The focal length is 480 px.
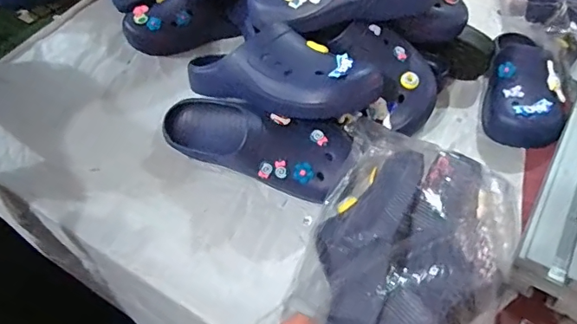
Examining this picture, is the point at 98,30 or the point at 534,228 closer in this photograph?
the point at 534,228

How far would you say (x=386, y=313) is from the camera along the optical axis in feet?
1.441

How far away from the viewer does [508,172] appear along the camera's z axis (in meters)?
0.713

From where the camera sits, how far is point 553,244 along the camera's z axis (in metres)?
0.548

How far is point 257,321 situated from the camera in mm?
548

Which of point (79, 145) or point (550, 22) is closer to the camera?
point (79, 145)

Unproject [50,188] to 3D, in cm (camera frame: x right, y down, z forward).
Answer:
(-32.5, 3.6, 64.1)

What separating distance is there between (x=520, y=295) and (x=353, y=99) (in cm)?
29.8

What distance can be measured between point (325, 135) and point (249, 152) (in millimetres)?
107

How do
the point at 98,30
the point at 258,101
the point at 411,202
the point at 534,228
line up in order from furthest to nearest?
the point at 98,30 → the point at 258,101 → the point at 534,228 → the point at 411,202

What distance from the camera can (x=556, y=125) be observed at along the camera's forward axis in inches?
29.10

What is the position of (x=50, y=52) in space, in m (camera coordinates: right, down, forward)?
(-0.444, -0.205, 0.867)

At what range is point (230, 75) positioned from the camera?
66.5 centimetres

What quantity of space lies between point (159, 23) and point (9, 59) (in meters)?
0.282

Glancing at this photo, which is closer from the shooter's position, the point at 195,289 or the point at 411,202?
the point at 411,202

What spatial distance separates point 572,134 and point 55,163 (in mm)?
721

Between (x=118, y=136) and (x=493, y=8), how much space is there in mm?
847

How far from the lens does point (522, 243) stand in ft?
1.827

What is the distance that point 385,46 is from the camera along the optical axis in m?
0.719

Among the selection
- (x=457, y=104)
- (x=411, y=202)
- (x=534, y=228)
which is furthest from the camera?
(x=457, y=104)

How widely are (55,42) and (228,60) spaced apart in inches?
17.30

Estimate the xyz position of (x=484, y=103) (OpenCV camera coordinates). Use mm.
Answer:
(314, -95, 794)

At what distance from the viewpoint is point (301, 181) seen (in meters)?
0.607
